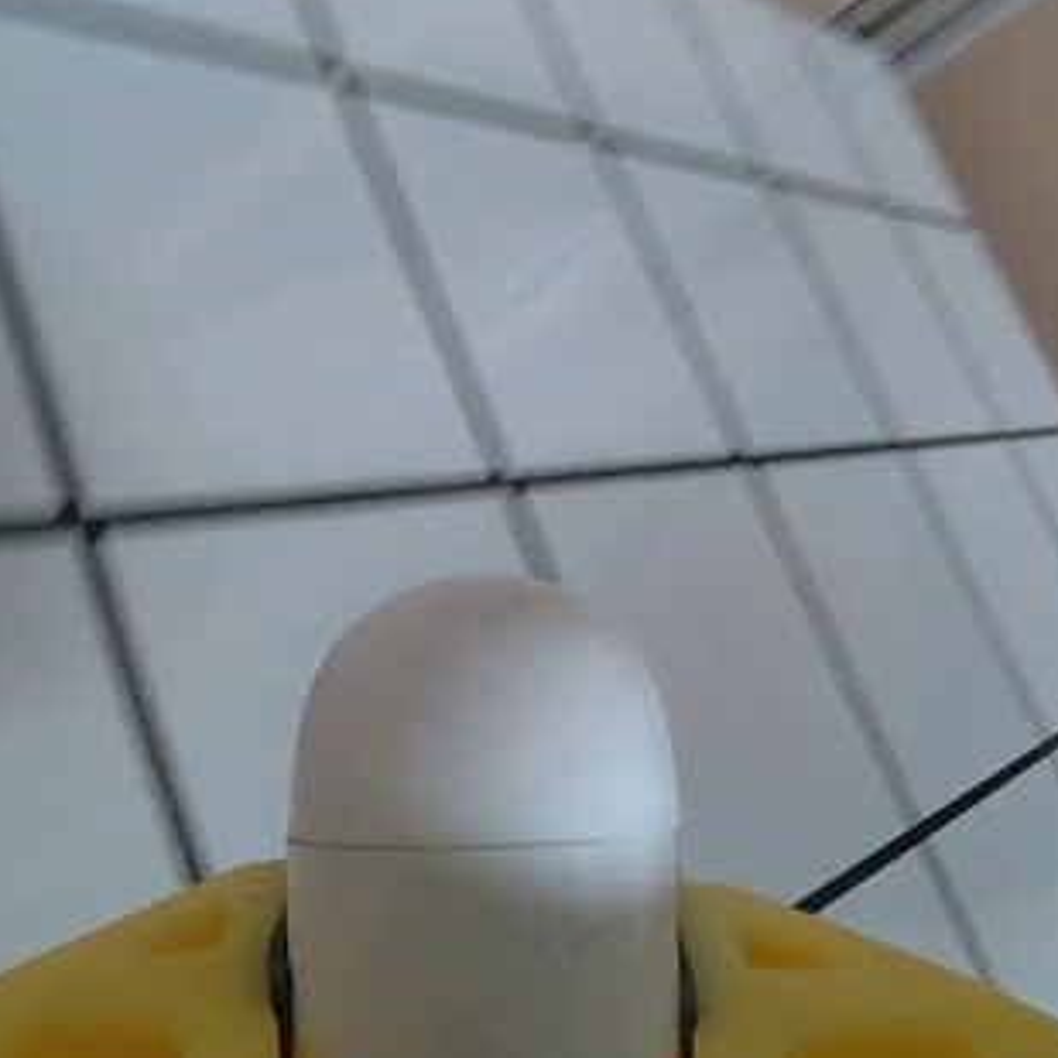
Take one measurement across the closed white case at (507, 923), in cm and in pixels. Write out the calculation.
Actual span ≈ 2.0 cm
Edges: (290, 927), (677, 920)
Apparent span = √((677 − 290)² + (927 − 920)²) = 387 px
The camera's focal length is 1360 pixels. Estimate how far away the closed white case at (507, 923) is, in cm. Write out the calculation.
Depth = focal length × actual span ÷ apparent span = 1360 × 2.0 ÷ 387 = 7.0 cm
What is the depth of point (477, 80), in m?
0.344
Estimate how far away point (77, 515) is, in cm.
19.8
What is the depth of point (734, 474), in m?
0.342
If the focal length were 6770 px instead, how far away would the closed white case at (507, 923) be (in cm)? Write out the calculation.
Depth = focal length × actual span ÷ apparent span = 6770 × 2.0 ÷ 387 = 35.0 cm
